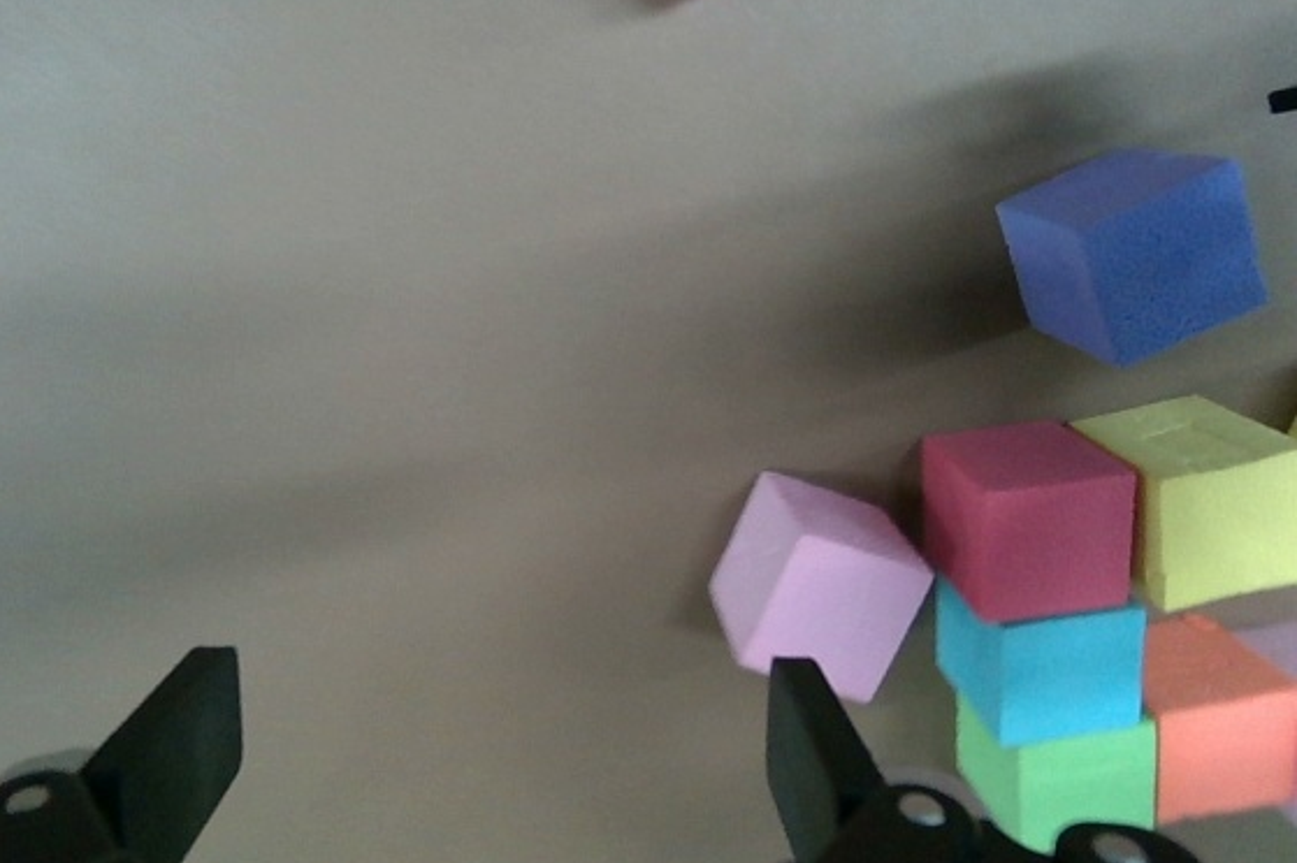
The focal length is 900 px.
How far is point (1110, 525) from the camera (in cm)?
35.3
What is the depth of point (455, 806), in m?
0.448
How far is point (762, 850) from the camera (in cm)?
46.5
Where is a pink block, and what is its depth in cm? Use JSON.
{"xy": [820, 581], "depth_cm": 35.3}
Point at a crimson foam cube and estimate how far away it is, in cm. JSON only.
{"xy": [1031, 502], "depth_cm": 34.9}
